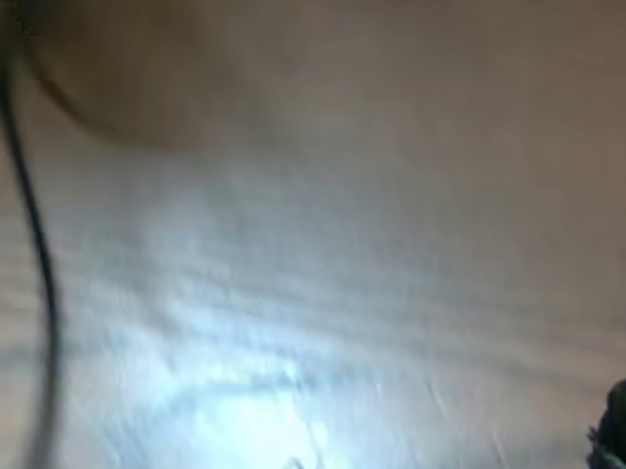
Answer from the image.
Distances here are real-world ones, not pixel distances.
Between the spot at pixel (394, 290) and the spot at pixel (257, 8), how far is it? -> 10.2 cm
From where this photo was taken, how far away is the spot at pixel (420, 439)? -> 27.1 cm
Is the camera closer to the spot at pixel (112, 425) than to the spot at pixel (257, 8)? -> no
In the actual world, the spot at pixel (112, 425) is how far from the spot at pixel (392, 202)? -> 13.1 cm
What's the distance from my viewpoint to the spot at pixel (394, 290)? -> 26.0 cm
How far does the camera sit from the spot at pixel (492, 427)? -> 26.8 cm
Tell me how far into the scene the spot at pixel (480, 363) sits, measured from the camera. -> 26.3 cm
